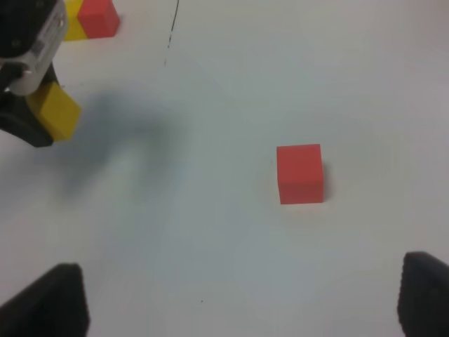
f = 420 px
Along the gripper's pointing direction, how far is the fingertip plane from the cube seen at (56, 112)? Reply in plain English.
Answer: 22.4 centimetres more.
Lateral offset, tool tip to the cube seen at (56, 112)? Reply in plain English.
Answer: I'd say 13.3 centimetres to the left.
